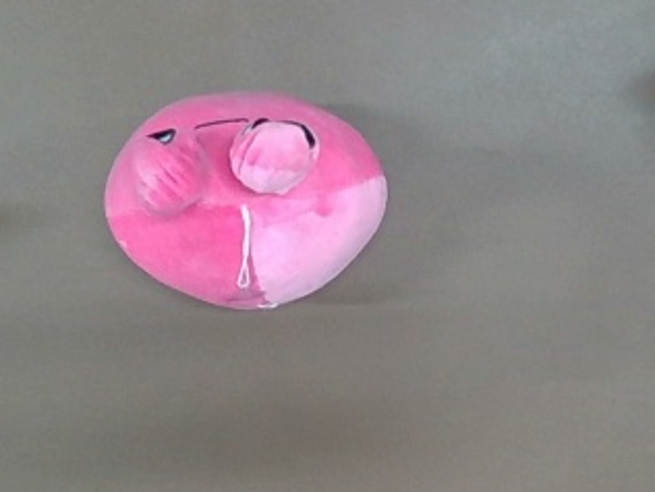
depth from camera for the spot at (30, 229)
67.8 centimetres.

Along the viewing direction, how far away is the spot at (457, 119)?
62.3 centimetres.

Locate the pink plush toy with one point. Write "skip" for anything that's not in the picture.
(245, 202)

